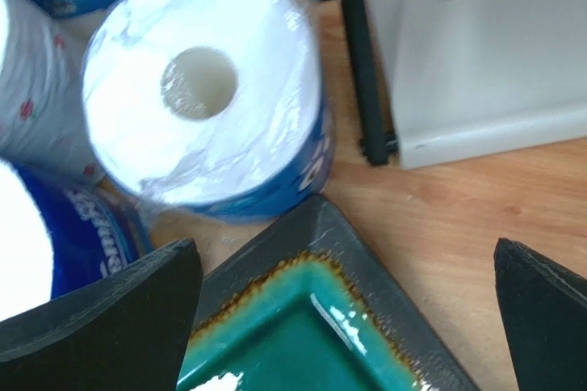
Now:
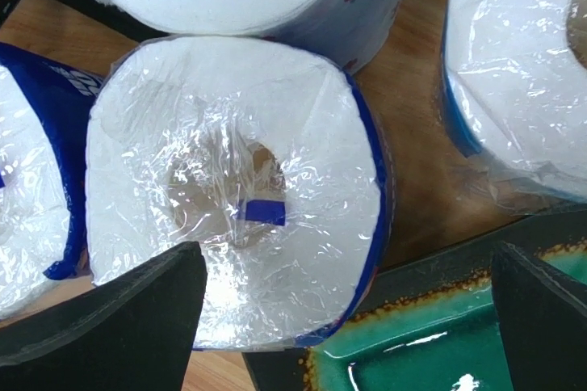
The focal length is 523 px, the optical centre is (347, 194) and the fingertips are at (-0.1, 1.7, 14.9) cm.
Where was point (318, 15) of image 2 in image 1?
out of view
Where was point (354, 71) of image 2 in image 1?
[96, 181]
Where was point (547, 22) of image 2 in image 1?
[146, 94]
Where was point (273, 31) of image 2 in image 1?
out of view
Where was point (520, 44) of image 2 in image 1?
[131, 113]
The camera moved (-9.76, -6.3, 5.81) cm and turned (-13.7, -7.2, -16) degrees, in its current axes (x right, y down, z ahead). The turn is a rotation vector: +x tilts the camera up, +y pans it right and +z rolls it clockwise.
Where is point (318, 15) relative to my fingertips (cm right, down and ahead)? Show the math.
Match in image 1: out of view, so can't triangulate
Estimated depth: about 17.1 cm
Right of the camera = (x - centre x) * depth / focal length = (318 - 347) * 17.1 / 523 = -0.9 cm
Down from the camera = (y - centre y) * depth / focal length = (15 - 194) * 17.1 / 523 = -5.9 cm
From the fingertips = (right, down, depth) - fingertips = (-0.9, -5.9, 17.1) - (-0.1, 1.7, 14.9) = (-0.8, -7.6, 2.2) cm
If I closed now, would that point be between the fingertips? no
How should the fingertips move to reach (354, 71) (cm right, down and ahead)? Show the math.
Match in image 1: (96, 181)
Lens distortion: small
With the camera's turn undone = (96, 181) rotated by (13.7, 7.2, 16) degrees = (192, -3)
Parallax in x = 192 - 354 = -162 px
Pixels from centre = 192 - 347 = -155 px
Depth = (focal length * move right - pixels from centre * move ahead) / parallax = (523 * (-9.76) - (-155) * 5.81) / (-162) = (-5104.48 - (-900.55)) / (-162) = -4203.93 / (-162) = 26.0 cm
Right of the camera = (x - centre x) * depth / focal length = (354 - 347) * 26.0 / 523 = 0.3 cm
Down from the camera = (y - centre y) * depth / focal length = (71 - 194) * 26.0 / 523 = -6.1 cm
From the fingertips = (right, down, depth) - fingertips = (0.3, -6.1, 26.0) - (-0.1, 1.7, 14.9) = (0.4, -7.8, 11.1) cm
If I closed now, would that point be between the fingertips? no
